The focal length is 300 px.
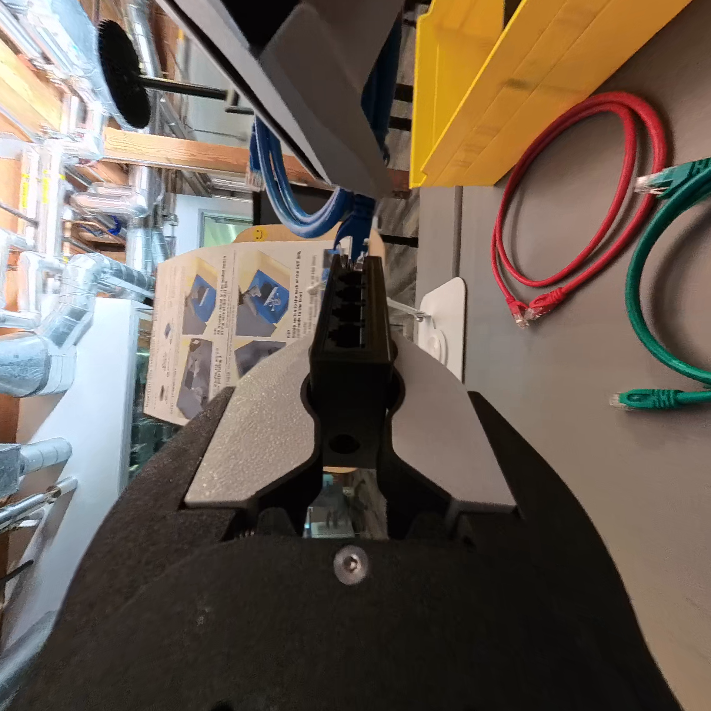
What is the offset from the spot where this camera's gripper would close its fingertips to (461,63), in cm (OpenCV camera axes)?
(13.1, -35.1, 22.3)

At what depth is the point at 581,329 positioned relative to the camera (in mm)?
240

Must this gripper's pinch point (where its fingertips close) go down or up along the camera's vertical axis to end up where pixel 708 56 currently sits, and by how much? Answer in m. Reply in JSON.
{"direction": "up", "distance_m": 0.162}

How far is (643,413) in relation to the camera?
19.2 cm

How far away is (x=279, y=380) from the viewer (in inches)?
3.80

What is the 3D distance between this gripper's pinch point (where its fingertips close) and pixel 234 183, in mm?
5162

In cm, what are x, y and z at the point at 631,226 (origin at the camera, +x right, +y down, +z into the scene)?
(18.5, -8.6, 20.0)

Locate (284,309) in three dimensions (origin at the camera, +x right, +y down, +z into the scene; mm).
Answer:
(-101, -65, 424)

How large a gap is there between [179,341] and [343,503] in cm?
467.9

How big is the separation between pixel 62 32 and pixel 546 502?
11.291 feet

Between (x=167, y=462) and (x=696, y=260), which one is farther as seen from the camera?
(x=696, y=260)

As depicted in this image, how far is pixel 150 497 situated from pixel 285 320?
37.4cm

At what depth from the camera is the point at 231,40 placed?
0.065 metres

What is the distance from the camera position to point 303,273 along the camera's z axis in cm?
42.1

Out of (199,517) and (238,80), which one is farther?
(238,80)

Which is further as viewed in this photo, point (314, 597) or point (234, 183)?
point (234, 183)

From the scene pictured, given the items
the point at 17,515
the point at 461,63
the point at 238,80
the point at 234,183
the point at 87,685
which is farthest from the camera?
the point at 234,183

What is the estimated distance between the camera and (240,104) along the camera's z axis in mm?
754

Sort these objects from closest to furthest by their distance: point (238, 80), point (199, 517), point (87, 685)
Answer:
1. point (87, 685)
2. point (199, 517)
3. point (238, 80)

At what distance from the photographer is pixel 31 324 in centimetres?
204.5

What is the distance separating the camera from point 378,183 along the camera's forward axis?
100 mm

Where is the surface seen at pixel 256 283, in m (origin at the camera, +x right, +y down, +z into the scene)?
(-0.144, -0.105, 0.434)

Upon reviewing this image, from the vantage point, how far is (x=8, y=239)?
208.1 centimetres

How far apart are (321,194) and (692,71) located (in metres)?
0.857

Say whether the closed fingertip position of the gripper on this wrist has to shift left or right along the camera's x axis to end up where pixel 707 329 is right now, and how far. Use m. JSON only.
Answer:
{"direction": "right", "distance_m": 0.194}

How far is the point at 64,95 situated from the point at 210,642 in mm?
3927

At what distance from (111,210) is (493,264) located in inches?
140.66
